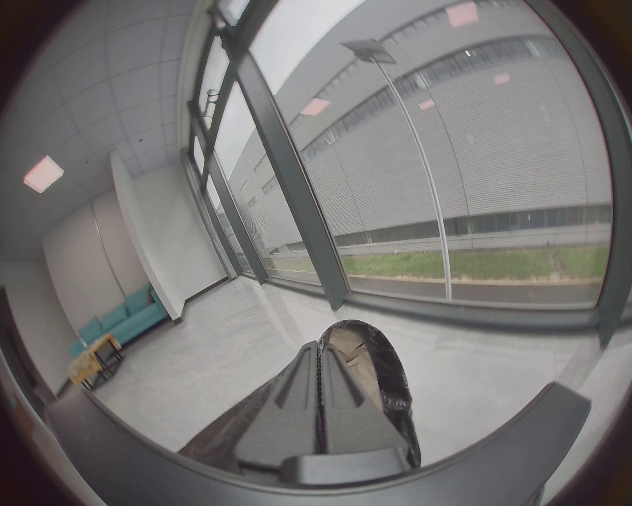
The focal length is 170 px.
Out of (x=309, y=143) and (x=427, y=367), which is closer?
(x=427, y=367)

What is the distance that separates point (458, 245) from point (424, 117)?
0.50m

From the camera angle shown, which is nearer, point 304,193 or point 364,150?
point 364,150

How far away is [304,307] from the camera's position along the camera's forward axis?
1355 mm

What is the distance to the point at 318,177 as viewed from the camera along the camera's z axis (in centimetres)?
90.5

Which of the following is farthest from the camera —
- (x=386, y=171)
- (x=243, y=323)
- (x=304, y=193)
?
(x=243, y=323)

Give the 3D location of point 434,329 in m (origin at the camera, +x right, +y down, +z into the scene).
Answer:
(0.545, 0.351, 0.658)

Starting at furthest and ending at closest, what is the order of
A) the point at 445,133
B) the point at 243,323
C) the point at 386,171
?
the point at 243,323, the point at 386,171, the point at 445,133

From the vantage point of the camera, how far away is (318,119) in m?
0.72

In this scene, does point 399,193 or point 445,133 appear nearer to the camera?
point 445,133

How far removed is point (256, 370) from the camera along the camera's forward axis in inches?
33.39

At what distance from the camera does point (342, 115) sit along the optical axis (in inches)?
24.99

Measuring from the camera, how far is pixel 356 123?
610mm

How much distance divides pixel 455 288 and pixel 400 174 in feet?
1.83

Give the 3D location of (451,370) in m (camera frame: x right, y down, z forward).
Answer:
(0.494, 0.428, 0.449)

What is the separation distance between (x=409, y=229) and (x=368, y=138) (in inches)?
16.74

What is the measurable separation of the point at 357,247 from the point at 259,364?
0.91m

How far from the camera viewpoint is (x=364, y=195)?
767 millimetres

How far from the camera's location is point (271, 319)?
136.3cm

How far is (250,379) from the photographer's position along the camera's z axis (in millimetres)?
795

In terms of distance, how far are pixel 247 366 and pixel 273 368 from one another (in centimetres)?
21.0

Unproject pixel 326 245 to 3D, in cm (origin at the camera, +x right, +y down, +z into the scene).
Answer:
(6.0, -5.2, 104.4)

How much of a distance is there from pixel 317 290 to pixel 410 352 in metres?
0.88
